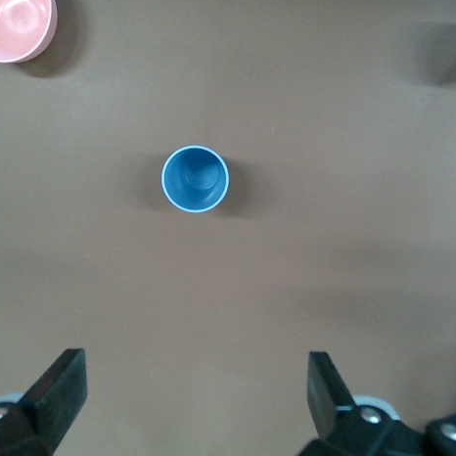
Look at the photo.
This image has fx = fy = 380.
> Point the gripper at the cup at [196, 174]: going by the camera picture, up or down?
up
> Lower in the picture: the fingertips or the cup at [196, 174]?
the fingertips
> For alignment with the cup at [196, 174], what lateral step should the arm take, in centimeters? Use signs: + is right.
-3
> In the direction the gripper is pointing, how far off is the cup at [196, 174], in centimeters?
40
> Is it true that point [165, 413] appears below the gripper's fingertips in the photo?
yes
